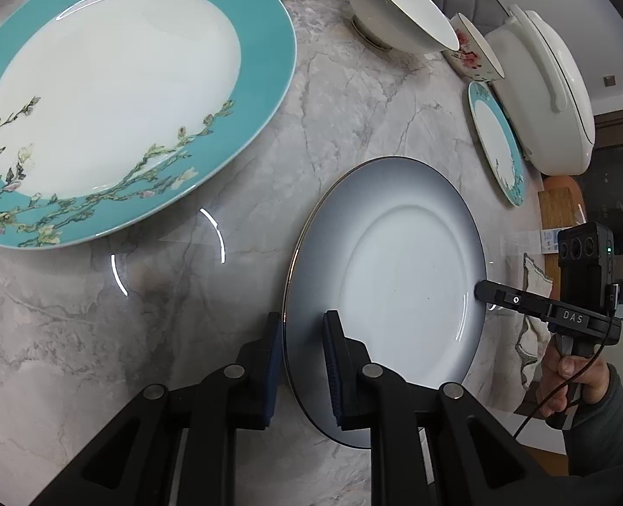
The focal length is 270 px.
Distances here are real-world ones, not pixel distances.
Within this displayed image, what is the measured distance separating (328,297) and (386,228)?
0.06 metres

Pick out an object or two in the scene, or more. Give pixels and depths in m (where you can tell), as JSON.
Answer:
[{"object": "large teal blossom plate", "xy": [109, 102]}, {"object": "smaller teal plate", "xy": [498, 145]}, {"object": "grey-rimmed plate", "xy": [397, 295], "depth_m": 0.162}, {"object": "marble desk", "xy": [95, 329]}, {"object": "white lidded casserole", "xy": [543, 97]}, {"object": "floral cup", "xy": [475, 58]}]

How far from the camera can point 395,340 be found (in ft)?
0.52

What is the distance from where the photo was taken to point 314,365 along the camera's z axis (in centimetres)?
12.4

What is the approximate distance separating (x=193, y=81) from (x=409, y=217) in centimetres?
15.7

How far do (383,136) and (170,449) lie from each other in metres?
0.21

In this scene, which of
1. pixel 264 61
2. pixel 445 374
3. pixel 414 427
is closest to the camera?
pixel 414 427

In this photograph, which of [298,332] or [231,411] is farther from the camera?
[298,332]

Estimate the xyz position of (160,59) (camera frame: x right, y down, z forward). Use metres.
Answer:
(-0.087, -0.114, 0.105)

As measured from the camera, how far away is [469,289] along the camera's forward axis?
20.6cm

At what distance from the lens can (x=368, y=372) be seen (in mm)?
73

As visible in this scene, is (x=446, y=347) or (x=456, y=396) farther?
(x=446, y=347)

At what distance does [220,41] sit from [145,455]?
19.9 centimetres

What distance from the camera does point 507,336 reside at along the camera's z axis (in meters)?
0.29

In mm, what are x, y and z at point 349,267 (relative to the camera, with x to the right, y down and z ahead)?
(21, 8, 145)

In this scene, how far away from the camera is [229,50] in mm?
122

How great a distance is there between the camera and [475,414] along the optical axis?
0.167ft

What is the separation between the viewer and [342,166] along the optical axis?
15.9 cm
